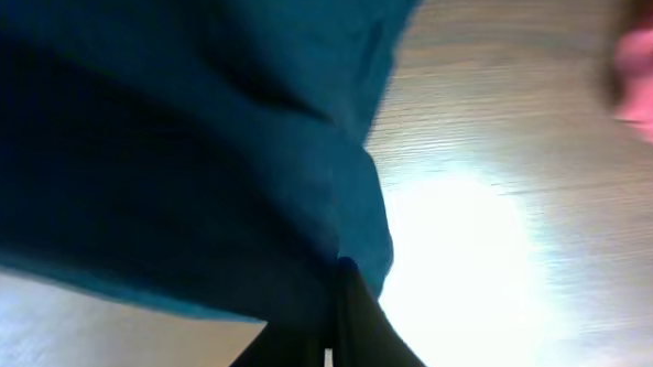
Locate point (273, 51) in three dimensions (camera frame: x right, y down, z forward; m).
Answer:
(-0.024, -0.061, 0.164)

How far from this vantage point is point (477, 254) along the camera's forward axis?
0.22 meters

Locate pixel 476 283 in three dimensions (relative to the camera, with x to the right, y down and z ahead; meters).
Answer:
(0.094, 0.063, 0.224)

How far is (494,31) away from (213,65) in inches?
5.48

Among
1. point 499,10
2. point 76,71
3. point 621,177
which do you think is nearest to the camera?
point 76,71

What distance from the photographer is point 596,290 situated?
0.24 metres

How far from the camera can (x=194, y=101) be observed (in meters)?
0.17

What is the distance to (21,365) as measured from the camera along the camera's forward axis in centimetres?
18.9

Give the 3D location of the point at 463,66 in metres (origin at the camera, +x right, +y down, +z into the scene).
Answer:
(0.069, -0.059, 0.181)

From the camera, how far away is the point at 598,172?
0.702 ft

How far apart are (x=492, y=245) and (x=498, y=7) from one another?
0.13m

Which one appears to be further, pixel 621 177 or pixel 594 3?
pixel 621 177

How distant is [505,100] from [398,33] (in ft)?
0.23

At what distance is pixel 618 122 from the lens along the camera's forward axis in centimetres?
20.6

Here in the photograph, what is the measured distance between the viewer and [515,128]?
196 mm

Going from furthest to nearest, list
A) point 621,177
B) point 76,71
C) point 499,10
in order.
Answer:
1. point 621,177
2. point 499,10
3. point 76,71

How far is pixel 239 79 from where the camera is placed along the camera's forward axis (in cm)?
16.7

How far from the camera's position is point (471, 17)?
0.17 metres

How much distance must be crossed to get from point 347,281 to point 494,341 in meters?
0.22

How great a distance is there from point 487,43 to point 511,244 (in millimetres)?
120

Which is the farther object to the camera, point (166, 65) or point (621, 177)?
point (621, 177)

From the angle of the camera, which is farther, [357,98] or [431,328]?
[431,328]

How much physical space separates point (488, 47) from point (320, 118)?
92 mm
